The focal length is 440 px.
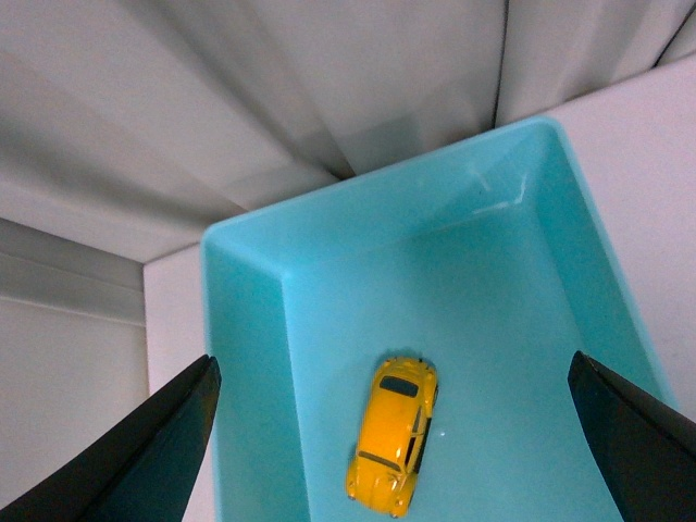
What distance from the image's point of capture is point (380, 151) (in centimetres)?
34.0

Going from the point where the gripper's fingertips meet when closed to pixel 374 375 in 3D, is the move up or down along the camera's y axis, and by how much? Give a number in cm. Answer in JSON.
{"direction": "down", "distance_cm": 5.8}

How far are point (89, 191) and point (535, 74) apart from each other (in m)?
0.324

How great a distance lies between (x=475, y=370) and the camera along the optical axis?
0.317 meters

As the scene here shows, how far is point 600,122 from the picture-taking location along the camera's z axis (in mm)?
341

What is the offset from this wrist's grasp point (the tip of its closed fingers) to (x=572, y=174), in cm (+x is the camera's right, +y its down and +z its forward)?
(11.5, -7.2, 13.6)

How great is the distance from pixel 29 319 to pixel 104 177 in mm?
127

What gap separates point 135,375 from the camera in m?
0.408

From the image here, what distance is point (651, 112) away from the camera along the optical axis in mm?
332

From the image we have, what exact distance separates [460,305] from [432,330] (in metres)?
0.029

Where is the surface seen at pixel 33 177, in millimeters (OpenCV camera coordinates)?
(-197, -56, 270)

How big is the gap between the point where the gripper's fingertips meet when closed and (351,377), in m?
0.252

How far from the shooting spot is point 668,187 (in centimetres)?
31.5

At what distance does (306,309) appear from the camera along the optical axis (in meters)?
0.374

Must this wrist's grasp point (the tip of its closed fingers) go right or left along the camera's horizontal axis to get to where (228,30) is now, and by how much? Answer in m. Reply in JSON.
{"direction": "left", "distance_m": 0.070}

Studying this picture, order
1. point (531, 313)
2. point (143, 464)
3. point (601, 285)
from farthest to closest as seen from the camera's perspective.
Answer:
point (531, 313)
point (601, 285)
point (143, 464)

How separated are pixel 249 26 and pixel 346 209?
125 mm

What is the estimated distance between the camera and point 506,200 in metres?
0.332

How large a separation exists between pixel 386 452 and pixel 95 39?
0.273 metres

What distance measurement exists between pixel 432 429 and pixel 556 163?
0.652 feet

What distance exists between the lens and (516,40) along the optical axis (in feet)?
0.862

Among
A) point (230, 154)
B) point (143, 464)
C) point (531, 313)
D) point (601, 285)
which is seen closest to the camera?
point (143, 464)

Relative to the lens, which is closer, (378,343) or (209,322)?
(209,322)

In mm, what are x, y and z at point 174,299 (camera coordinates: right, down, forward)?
(-170, 32, 425)

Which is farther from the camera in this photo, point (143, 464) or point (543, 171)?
point (543, 171)

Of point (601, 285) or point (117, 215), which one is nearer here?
point (601, 285)

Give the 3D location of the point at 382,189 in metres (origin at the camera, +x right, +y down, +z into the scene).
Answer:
(0.022, -0.050, 0.283)
